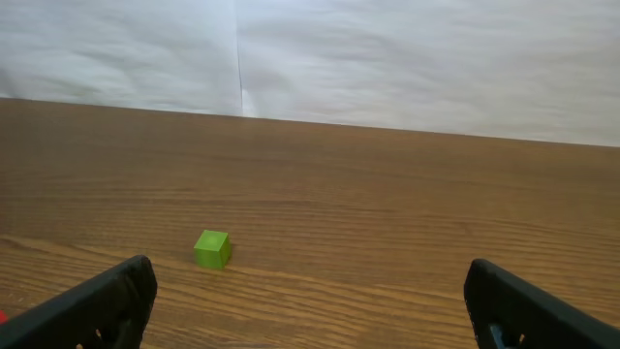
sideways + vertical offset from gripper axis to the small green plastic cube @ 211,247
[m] Move the gripper 0.096 meters left and 0.130 meters down.
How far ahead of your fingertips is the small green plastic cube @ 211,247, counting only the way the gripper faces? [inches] Something like 6.4 inches.
